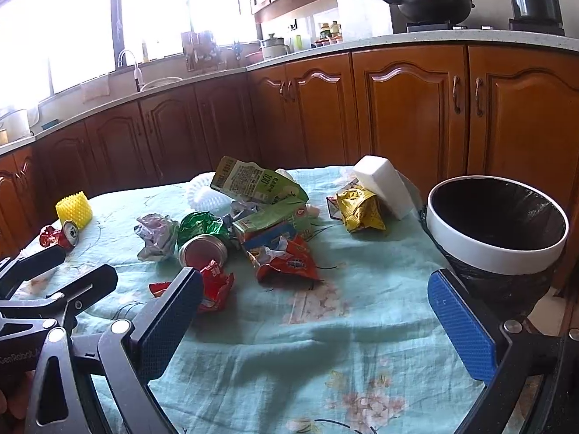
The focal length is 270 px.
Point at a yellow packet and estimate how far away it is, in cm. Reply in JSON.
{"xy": [358, 211], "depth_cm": 29.6}
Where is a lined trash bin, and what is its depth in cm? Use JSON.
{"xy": [498, 248], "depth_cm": 20.6}
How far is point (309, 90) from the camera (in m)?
1.107
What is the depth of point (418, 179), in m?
0.868
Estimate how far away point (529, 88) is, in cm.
48.1
